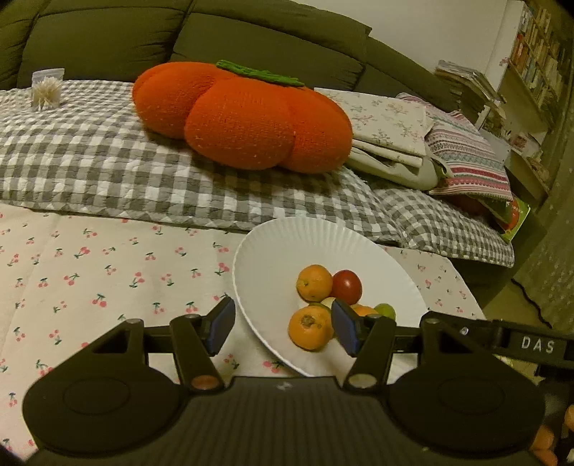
### Can you see whether point x=417, y=166 or point x=389, y=24 is farther from the camera?
point x=389, y=24

### In three-dimensional space, how far apart are point x=417, y=166 and point x=450, y=198?
7.0 inches

### From this vantage point, how far off is point x=457, y=82?
33.5 inches

### Tell me how far it is between point x=290, y=243 and point x=389, y=24.
45.4 inches

### Need depth of point x=290, y=243 from the camera.
11.6 inches

### In terms of depth, which comes first from the camera: point x=450, y=198 or point x=348, y=215?
point x=348, y=215

### From this vantage point, how far off is point x=496, y=128?
44.9 inches

